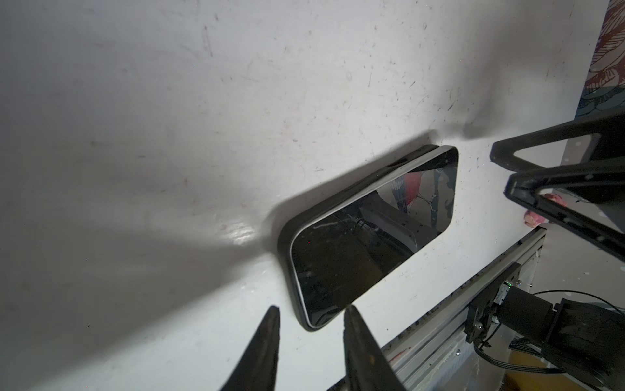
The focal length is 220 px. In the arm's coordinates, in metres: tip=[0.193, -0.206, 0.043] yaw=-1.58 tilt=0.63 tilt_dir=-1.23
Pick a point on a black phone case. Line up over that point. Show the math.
Black phone case: at (284, 243)
Where the gripper would land: (273, 275)
Offset right in the picture ≈ 0.002 m
Offset up in the picture ≈ 0.021 m
Picture right, in the arm's axes = (cos(yaw), sin(yaw)) = (cos(-1.58), sin(-1.58)) = (-0.009, -1.000)
Picture up, in the arm's axes = (-sin(yaw), cos(yaw)) = (1.000, -0.009)
Move = offset right × picture right + offset up × picture up = 0.002 × (-0.009, -1.000) + 0.021 × (1.000, -0.009) = (0.021, -0.002) m
Goal = tip + move = (0.193, -0.206) + (0.021, -0.002) = (0.214, -0.208) m
Length of the move = √(0.021² + (-0.002)²) = 0.021 m
Lined up before moving (within 0.02 m)? 0.021 ≥ 0.02, so no
